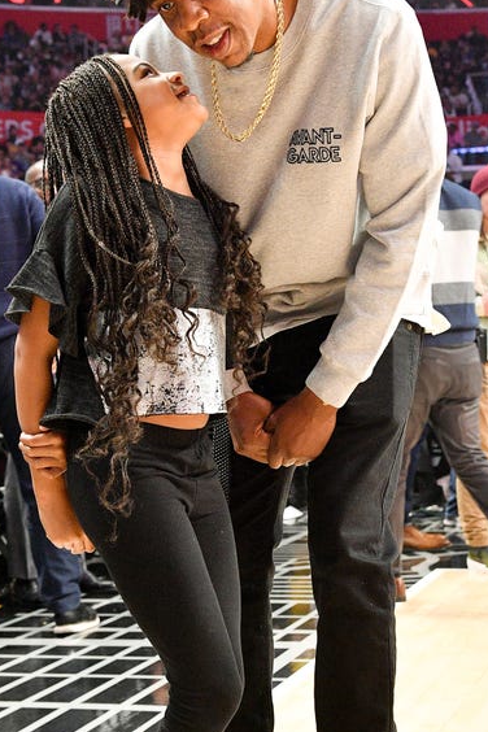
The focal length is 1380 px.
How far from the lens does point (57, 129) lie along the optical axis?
206cm

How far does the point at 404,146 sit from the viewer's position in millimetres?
2175

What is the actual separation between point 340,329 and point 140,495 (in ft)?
1.42

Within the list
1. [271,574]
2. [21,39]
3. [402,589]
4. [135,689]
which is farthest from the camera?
[21,39]

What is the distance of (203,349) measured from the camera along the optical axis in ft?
6.81

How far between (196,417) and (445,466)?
18.9ft

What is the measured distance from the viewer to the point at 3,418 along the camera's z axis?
4806 mm

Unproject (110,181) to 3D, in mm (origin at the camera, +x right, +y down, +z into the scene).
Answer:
(-195, -271, 2025)

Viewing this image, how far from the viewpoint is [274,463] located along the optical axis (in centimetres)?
228

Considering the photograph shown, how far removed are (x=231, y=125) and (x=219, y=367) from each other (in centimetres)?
40

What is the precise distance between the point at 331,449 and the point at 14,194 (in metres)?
2.84

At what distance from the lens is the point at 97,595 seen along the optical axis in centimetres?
545

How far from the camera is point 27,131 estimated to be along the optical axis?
79.1 ft

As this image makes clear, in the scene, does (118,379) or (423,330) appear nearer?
(118,379)

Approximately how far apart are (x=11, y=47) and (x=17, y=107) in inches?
74.4

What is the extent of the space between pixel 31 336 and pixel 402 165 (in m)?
0.65

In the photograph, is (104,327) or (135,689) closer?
(104,327)

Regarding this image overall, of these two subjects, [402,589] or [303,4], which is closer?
[303,4]

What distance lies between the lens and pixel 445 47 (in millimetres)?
27356

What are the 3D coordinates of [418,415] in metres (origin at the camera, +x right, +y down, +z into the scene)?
(0.64, 0.18, 5.05)

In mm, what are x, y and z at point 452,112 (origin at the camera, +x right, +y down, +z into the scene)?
(3871, -4713, 25904)

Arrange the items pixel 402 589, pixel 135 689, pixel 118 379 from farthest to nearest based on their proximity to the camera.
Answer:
pixel 402 589 > pixel 135 689 > pixel 118 379

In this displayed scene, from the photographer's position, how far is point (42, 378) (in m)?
2.05
